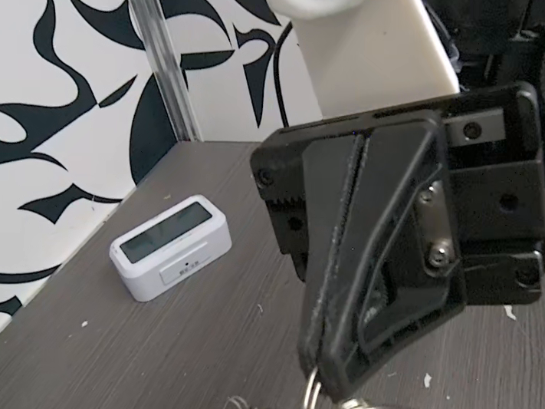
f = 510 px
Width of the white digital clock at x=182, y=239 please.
0.081 m
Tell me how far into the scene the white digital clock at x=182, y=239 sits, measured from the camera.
0.604 m
